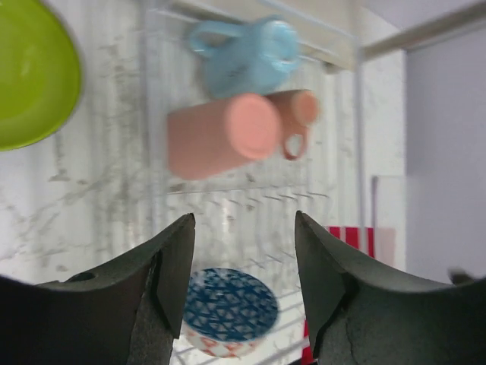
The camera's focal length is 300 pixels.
Looking from the bottom of the picture upward, is the terracotta mug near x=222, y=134 seen earlier than the light blue cup? Answer: yes
In a Cartesian frame with y pointing up over the image, would subtracting the y of the light blue cup from the y of the terracotta mug give a negative or positive number? Answer: negative
